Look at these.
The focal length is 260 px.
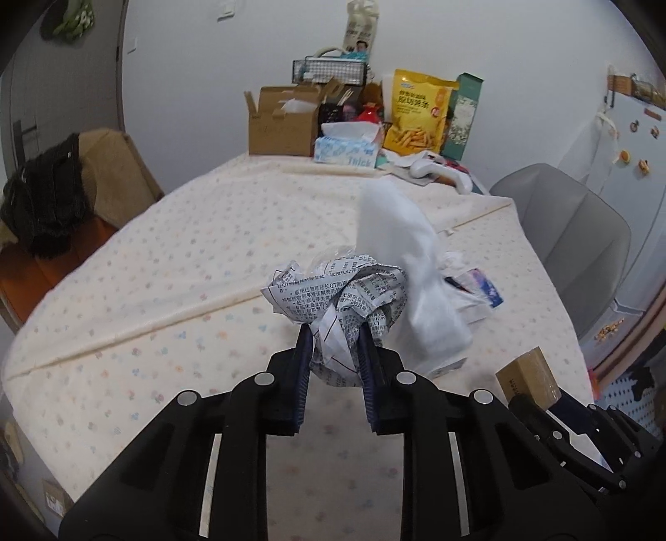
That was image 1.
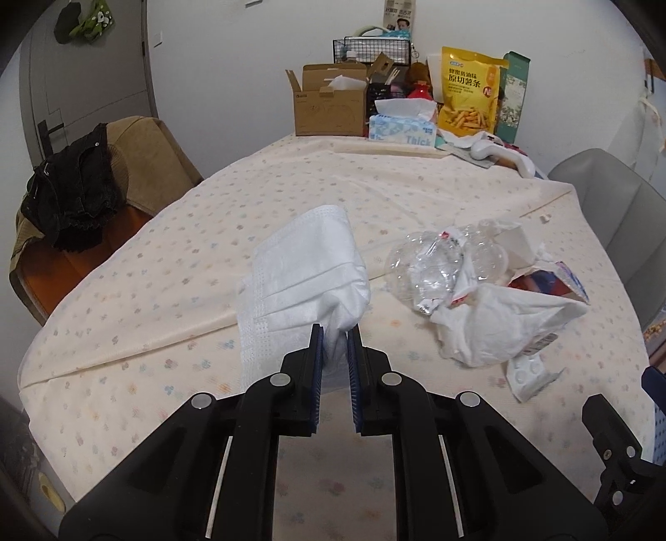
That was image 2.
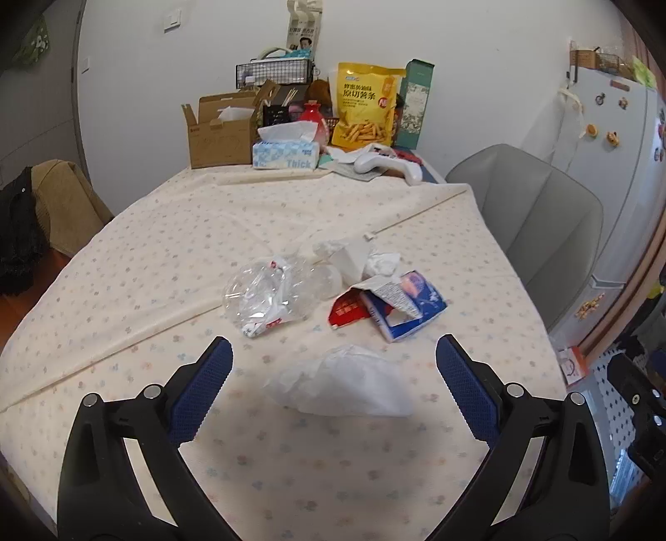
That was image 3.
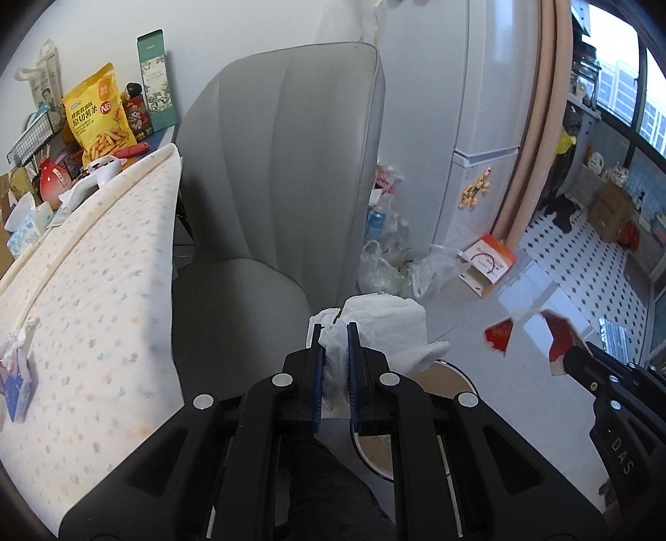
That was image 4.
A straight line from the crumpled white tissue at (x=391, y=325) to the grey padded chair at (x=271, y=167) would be 40 centimetres long.
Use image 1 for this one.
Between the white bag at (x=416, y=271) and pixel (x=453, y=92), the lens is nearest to the white bag at (x=416, y=271).
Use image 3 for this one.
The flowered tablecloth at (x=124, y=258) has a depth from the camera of 27 centimetres.
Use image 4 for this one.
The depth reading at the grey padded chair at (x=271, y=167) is 43 centimetres.
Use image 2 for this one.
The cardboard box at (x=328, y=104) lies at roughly 48 centimetres from the camera.
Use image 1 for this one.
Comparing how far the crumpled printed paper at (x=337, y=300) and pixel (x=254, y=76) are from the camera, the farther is pixel (x=254, y=76).
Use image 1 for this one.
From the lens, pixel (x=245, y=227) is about 33 centimetres away.
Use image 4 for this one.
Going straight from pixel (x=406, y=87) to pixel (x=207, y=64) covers 68 centimetres.
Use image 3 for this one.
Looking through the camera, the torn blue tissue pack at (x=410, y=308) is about 19 centimetres away.
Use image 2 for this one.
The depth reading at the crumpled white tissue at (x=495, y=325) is 13 centimetres.
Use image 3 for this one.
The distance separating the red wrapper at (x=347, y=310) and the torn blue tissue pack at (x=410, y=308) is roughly 7 centimetres.
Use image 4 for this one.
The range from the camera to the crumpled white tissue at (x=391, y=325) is 13 centimetres.
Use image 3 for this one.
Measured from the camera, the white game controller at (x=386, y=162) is 53 centimetres away.
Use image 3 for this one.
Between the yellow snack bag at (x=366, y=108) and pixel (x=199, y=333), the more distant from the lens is the yellow snack bag at (x=366, y=108).
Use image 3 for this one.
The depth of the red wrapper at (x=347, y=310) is 24 centimetres.
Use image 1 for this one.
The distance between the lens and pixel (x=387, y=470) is 13 centimetres.
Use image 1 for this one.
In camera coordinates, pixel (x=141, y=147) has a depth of 111 centimetres.
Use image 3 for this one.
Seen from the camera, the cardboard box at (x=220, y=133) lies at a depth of 49 centimetres.
